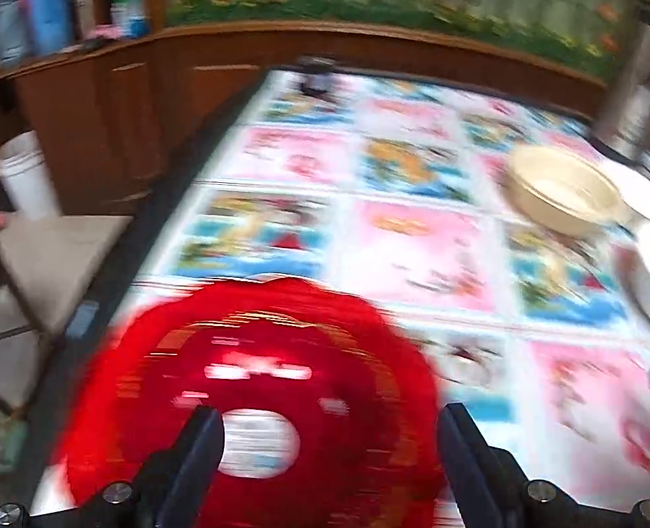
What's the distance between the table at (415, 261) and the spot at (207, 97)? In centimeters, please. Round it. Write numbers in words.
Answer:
One hundred thirty-two centimetres
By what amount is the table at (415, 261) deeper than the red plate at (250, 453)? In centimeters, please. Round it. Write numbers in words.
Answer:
Thirteen centimetres
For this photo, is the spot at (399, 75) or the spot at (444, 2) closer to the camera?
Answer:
The spot at (399, 75)
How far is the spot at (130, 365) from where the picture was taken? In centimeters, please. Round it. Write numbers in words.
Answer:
Twenty-one centimetres
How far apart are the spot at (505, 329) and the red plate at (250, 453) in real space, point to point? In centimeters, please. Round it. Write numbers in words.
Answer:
Twenty-one centimetres
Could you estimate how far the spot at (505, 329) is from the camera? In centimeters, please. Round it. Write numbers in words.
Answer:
Twenty-nine centimetres
